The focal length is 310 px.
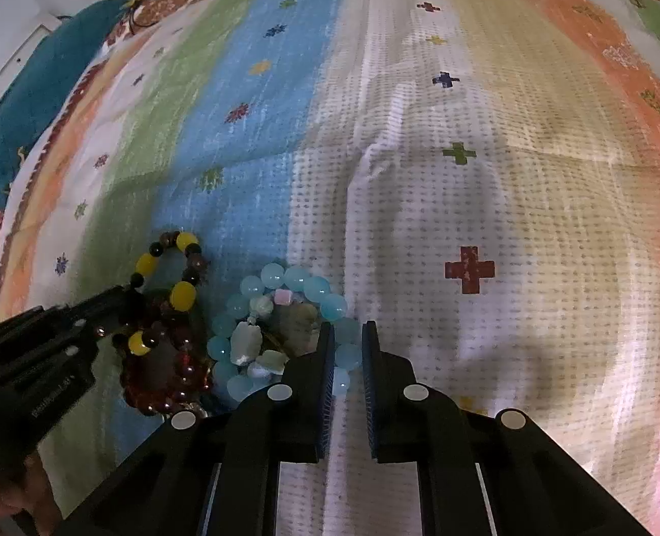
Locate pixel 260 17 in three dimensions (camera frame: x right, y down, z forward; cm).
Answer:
(-8.2, -26.9, 25.1)

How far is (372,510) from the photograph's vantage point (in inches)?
3.91

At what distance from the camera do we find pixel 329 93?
6.88 inches

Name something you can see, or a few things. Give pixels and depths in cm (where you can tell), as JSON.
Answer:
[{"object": "striped cloth", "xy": [506, 181], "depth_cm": 12.3}, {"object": "teal cushion", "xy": [24, 130]}, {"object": "light blue bead bracelet", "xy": [298, 277]}]

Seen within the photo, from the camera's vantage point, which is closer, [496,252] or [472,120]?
[496,252]

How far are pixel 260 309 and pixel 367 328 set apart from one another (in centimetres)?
5.0

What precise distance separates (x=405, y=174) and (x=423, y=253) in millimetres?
40

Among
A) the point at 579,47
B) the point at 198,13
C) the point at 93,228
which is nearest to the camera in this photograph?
the point at 579,47

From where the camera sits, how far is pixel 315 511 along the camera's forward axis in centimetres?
10.6

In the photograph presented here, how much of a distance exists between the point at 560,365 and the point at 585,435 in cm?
3.6

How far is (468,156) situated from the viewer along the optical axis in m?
0.132

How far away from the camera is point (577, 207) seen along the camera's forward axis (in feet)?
0.358

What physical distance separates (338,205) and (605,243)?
0.426 ft

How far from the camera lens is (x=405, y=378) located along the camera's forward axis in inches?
3.40

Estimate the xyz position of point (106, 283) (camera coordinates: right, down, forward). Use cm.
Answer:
(-16.7, 1.3, 18.9)

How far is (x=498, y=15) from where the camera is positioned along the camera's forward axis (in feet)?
0.547

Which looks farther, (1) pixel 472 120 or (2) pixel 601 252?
(1) pixel 472 120

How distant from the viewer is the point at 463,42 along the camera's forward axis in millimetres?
162
